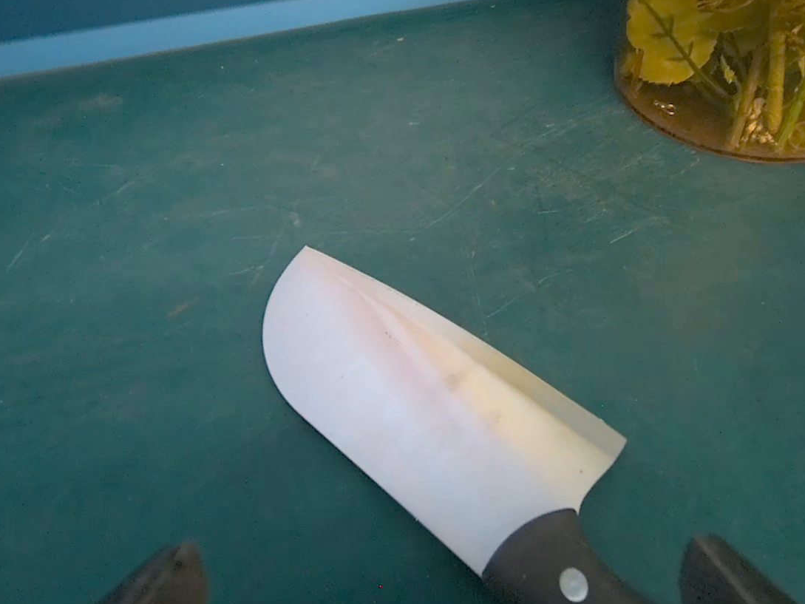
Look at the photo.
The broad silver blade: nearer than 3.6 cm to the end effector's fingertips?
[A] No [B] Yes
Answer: A
